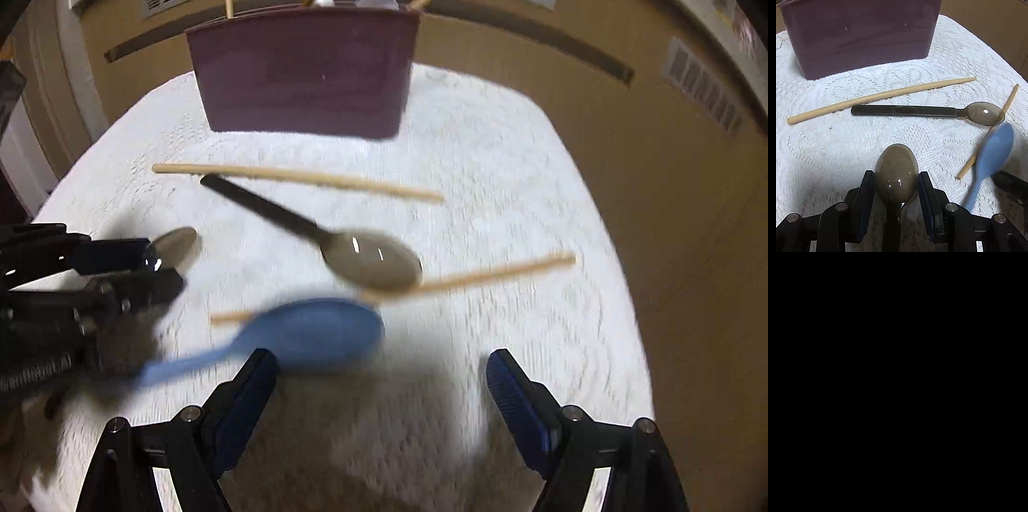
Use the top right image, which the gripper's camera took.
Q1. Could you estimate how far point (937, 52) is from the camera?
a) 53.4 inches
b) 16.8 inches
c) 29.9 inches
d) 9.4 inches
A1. d

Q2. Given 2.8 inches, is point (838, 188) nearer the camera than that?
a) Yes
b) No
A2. b

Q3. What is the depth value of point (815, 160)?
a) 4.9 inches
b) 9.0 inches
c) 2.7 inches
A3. a

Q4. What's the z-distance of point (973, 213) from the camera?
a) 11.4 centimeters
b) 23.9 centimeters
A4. a

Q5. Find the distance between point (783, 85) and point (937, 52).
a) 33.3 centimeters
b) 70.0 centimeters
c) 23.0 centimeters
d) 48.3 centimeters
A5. c

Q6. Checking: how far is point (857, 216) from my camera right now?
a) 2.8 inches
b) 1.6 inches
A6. a

